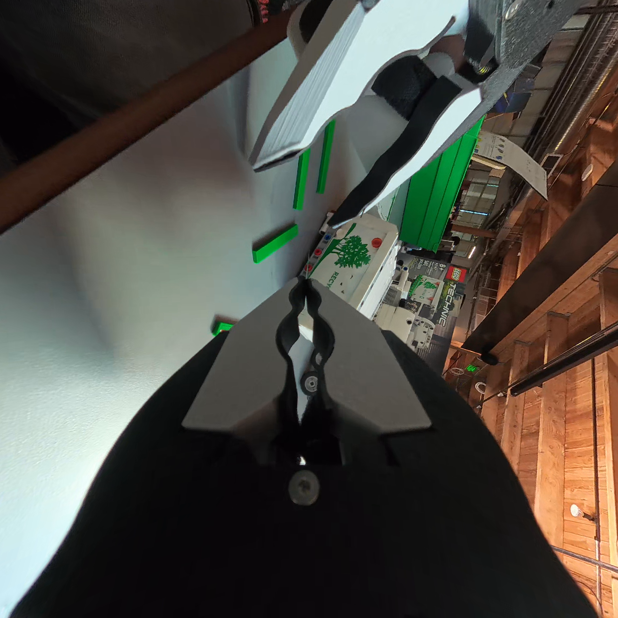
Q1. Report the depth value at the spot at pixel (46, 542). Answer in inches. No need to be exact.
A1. About 4 inches from the camera.

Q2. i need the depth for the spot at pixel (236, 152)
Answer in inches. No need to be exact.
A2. Roughly 5 inches from the viewpoint.

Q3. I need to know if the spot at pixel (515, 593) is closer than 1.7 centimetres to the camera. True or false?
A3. False.

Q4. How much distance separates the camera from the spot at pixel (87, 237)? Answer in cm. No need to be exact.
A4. Its depth is about 8 centimetres.

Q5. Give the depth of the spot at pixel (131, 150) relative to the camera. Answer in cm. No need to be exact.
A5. The depth is 8 centimetres.

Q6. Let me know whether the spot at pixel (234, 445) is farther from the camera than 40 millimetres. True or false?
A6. True.

